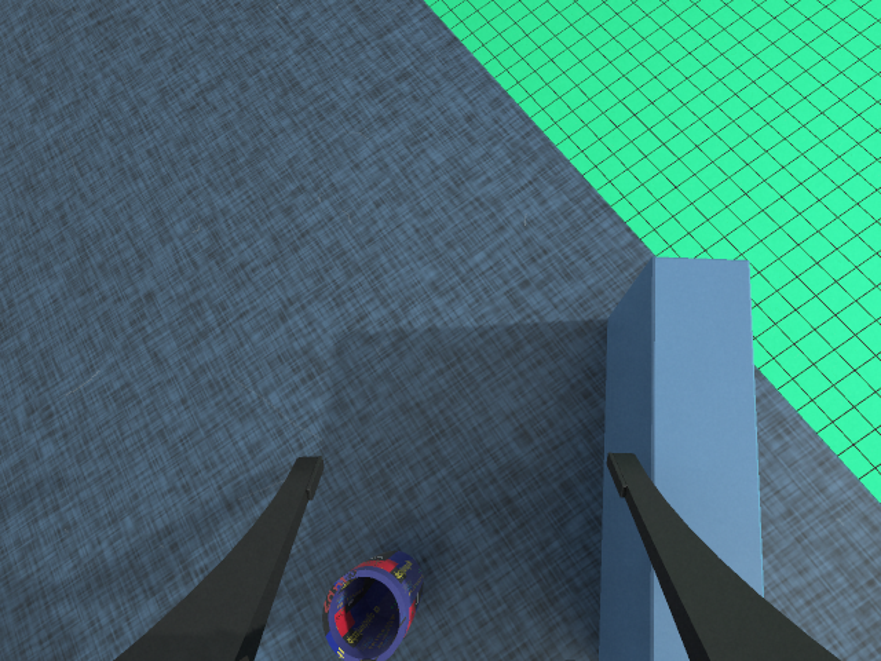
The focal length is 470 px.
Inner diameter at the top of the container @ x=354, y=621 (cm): 3.1
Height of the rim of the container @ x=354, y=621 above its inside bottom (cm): 4.2
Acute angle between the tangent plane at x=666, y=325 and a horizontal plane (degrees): 0
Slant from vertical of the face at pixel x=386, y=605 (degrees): 90
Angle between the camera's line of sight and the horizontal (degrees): 74
